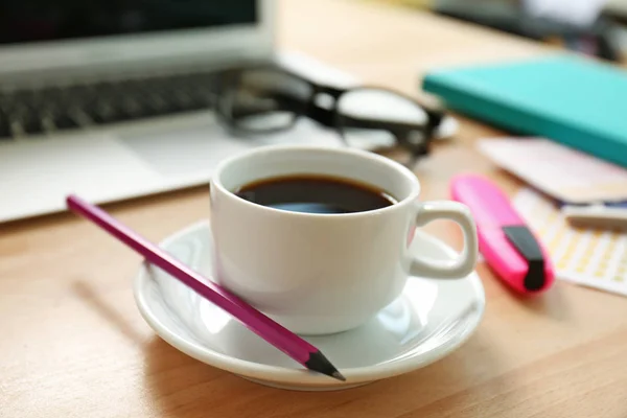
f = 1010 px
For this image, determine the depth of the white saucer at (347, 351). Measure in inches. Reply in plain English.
The depth of the white saucer at (347, 351) is 16.2 in.
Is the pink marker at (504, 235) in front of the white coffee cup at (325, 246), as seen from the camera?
No.
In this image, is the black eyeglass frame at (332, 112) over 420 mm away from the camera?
Yes.
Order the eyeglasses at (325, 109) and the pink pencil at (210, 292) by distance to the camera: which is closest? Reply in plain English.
Of the eyeglasses at (325, 109) and the pink pencil at (210, 292), the shallower in depth is the pink pencil.
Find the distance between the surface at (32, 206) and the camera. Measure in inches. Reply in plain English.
The distance from the camera to the surface at (32, 206) is 20.0 in.
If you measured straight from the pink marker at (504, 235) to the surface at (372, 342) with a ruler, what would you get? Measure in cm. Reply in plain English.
The straight-line distance between the pink marker at (504, 235) and the surface at (372, 342) is 11.1 cm.
